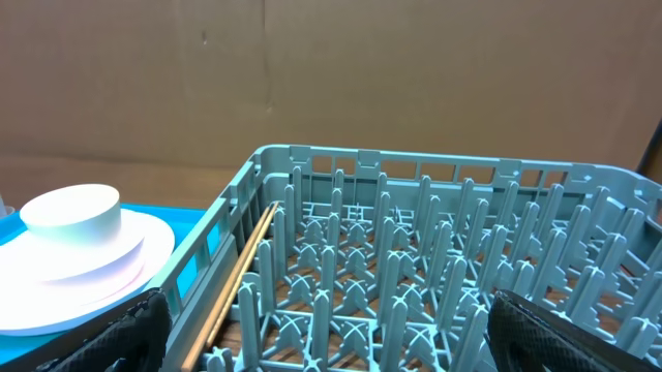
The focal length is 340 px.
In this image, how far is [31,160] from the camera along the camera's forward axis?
64.1cm

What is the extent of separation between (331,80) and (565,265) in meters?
0.413

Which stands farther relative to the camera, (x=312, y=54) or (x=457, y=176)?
(x=312, y=54)

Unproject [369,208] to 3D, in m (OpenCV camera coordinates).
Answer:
(0.058, 0.033, 0.470)

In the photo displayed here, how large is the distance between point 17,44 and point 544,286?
857 millimetres

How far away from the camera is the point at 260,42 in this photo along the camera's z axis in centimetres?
53.8

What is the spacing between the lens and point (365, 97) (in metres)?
0.561

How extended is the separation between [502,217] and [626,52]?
1.109ft

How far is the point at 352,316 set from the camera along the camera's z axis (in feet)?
1.034

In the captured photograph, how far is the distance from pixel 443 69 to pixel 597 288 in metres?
0.373

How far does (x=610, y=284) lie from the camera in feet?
1.122

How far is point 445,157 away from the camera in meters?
0.438

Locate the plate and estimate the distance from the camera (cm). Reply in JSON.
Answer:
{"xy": [62, 279], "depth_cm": 28.3}

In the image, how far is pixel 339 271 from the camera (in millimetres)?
363

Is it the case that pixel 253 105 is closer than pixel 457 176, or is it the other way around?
pixel 457 176

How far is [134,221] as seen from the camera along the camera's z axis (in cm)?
37.4

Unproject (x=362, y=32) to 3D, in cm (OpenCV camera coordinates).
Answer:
(5.4, -23.6, 52.0)

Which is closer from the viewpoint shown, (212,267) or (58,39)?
(212,267)
